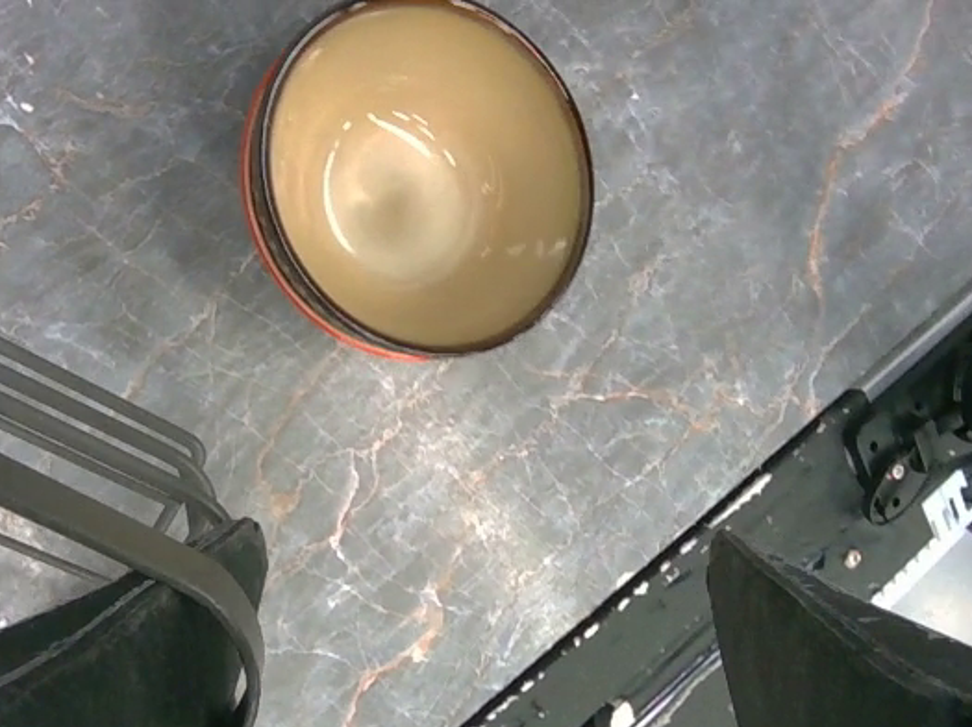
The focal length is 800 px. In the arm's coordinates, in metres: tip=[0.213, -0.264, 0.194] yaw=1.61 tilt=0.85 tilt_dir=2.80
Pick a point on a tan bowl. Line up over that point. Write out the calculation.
Tan bowl: pixel (417, 180)
Going straight down, the gripper lands at: (299, 446)
Gap right in the image ≈ 0.042 m
Gap up in the image ≈ 0.100 m
Image right, in the arm's axes = (cos(yaw), sin(yaw)) = (cos(1.61), sin(1.61)) = (-0.039, 0.999)
Image up, in the arm's axes = (-sin(yaw), cos(yaw)) = (-0.999, -0.039)
Move = gap right · image right + gap up · image up = 0.042 · (-0.039, 0.999) + 0.100 · (-0.999, -0.039) = (-0.102, 0.038) m
Target = tip + move = (0.213, -0.264) + (-0.102, 0.038) = (0.111, -0.226) m
Distance to move = √((-0.102)² + 0.038²) = 0.109 m
Lined up before moving (within 0.02 m)? 0.109 ≥ 0.02, so no
